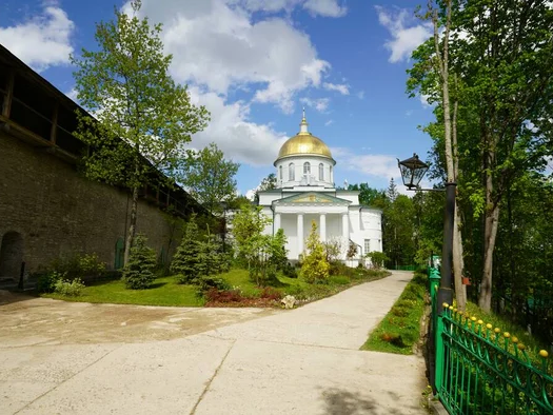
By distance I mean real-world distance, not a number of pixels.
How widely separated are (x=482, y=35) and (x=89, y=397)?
49.0ft

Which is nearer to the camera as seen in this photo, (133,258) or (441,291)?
(441,291)

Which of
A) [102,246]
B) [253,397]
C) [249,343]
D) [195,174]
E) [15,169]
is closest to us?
[253,397]

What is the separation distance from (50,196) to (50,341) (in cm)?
1182

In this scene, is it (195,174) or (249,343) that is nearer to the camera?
(249,343)

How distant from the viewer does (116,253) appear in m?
22.5

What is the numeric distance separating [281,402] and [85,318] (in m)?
6.45

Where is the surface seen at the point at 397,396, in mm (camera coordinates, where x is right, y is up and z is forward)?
(1504, -2345, 4431)

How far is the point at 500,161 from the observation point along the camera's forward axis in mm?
15003

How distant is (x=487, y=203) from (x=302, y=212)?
26.7m

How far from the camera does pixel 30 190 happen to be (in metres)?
15.0

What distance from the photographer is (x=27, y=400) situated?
13.1 feet

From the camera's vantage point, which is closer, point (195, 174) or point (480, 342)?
point (480, 342)

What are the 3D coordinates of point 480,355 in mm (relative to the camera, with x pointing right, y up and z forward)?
(1786, -1293, 3101)

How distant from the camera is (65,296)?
12.0 m

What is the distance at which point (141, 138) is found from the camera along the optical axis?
1671 centimetres

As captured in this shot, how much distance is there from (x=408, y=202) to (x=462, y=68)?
40945 millimetres

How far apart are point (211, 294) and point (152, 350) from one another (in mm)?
5824

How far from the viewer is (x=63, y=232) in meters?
17.3

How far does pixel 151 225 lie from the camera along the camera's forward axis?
92.7 feet

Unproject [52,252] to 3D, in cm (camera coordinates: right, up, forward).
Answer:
(-1002, -201, 1643)

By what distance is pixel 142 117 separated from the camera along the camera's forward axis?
1757 cm

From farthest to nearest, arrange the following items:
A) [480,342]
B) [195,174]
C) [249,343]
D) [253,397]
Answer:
1. [195,174]
2. [249,343]
3. [253,397]
4. [480,342]
